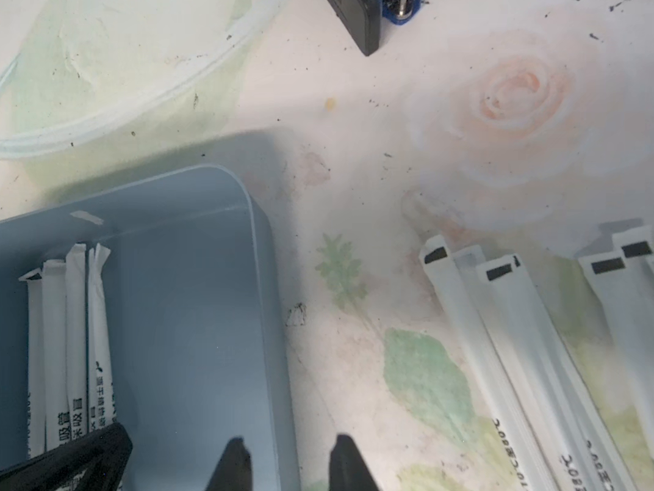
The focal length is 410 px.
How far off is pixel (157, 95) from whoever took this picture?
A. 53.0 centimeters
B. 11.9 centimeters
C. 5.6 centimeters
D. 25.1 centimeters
D
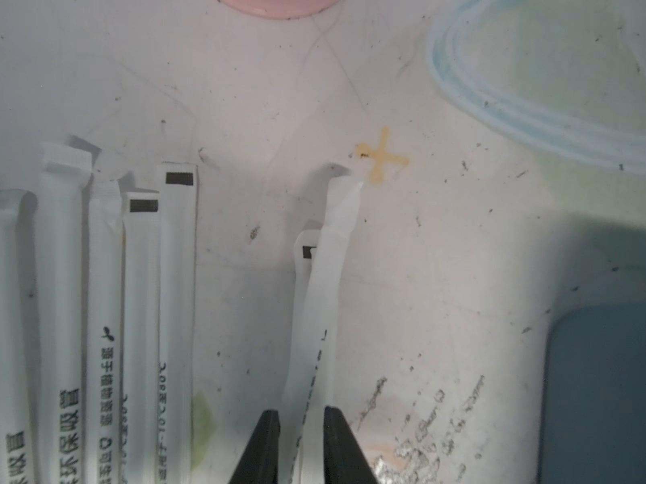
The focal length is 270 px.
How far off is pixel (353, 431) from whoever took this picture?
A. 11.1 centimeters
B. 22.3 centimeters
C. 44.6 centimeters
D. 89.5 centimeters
A
